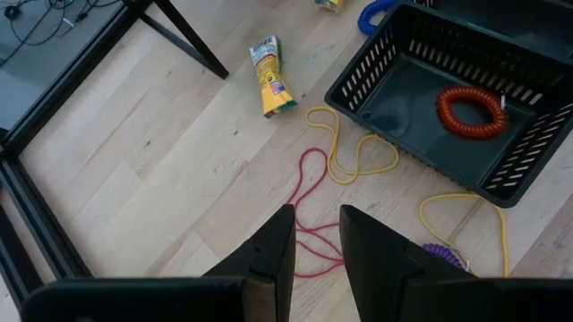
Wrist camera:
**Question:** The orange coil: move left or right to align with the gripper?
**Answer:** left

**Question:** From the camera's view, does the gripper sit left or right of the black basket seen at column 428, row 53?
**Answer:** left

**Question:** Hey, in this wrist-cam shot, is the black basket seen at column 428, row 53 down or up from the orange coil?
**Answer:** up

